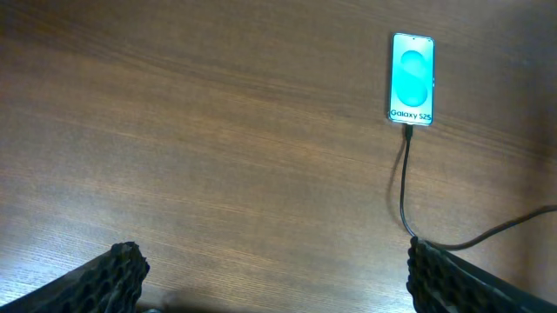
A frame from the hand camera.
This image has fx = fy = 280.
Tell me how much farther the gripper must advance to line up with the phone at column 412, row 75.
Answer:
15 inches.
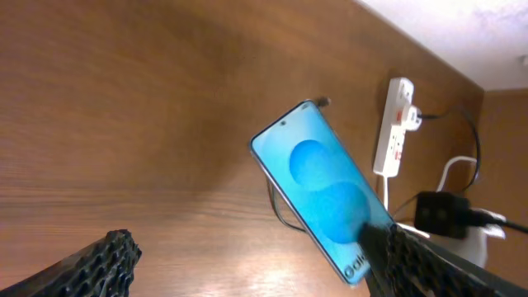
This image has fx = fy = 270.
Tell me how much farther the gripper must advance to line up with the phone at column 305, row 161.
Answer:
5 inches.
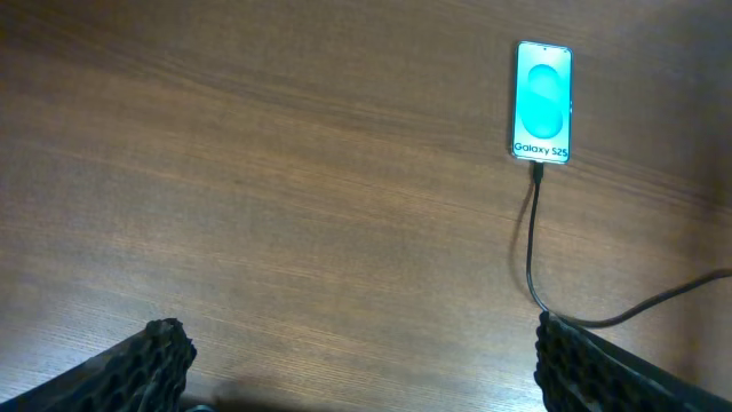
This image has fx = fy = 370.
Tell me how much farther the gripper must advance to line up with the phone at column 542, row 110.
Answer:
15 inches.
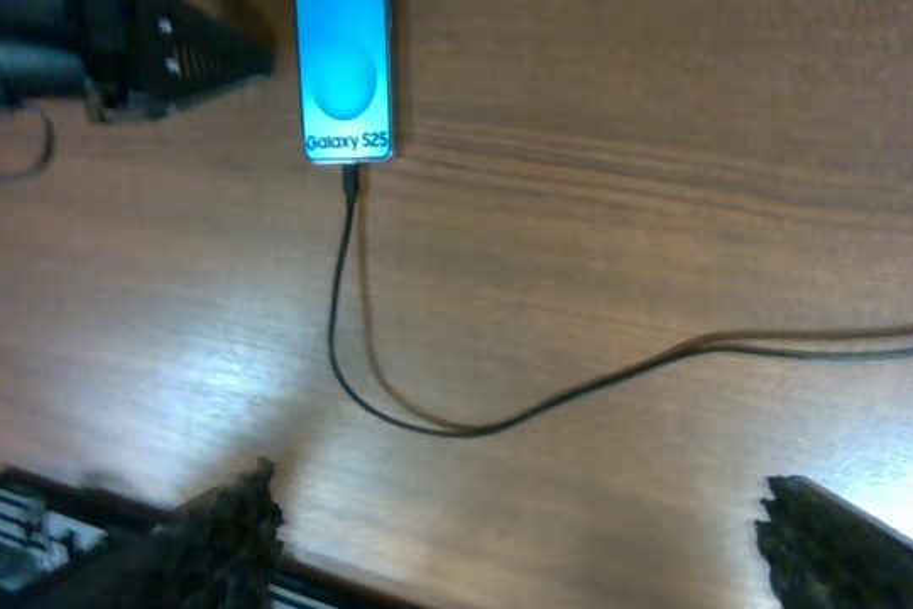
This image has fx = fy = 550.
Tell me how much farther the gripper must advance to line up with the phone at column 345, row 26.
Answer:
12 inches.
